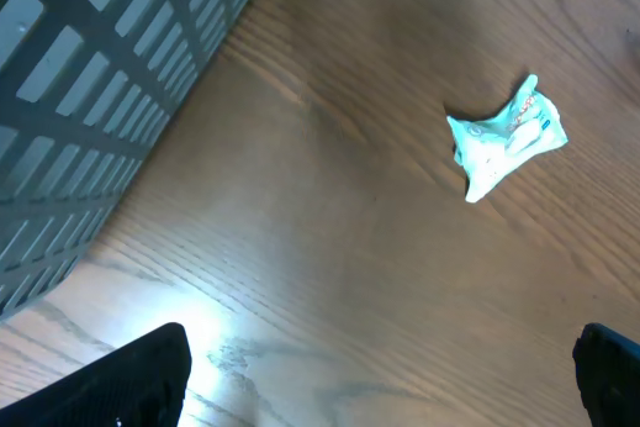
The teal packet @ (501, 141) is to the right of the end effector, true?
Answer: Yep
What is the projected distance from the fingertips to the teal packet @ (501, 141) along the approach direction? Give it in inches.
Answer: 11.0 in.
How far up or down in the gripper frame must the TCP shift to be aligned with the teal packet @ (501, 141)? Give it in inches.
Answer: 1.4 in down.
